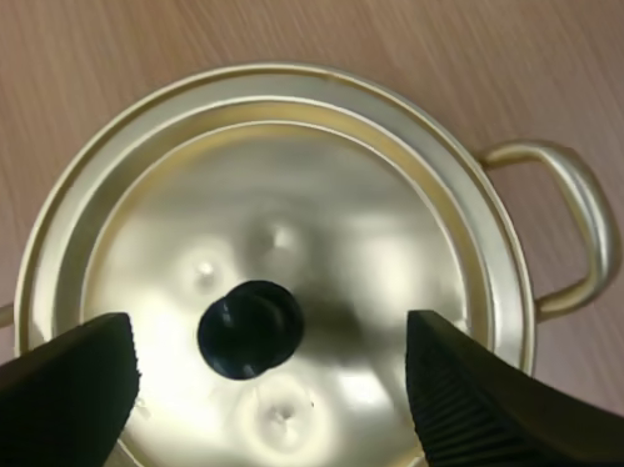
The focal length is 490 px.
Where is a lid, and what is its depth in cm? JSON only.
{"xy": [298, 179], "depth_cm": 17.4}
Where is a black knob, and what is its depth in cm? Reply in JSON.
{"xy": [251, 329], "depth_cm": 13.8}
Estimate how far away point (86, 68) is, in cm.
25.9
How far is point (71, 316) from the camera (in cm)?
17.8
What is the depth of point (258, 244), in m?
0.17
